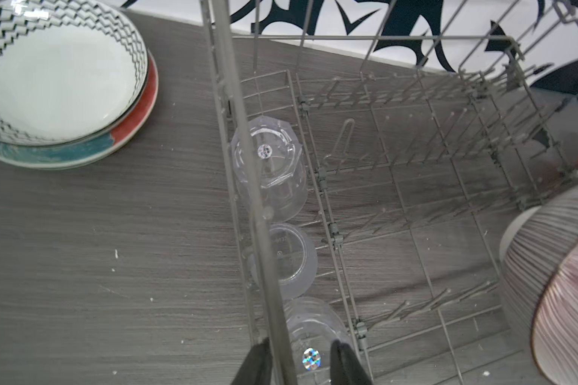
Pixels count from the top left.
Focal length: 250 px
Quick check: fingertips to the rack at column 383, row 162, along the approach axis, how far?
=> 34.3 centimetres
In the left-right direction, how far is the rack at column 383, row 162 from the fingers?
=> 14.3 centimetres to the right
